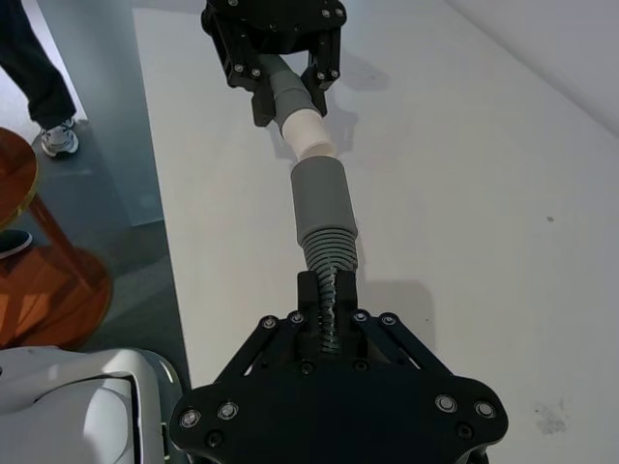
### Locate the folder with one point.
No folder visible.

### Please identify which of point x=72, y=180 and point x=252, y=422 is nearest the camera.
Point x=252, y=422.

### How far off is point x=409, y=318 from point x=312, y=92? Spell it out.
Seventeen centimetres.

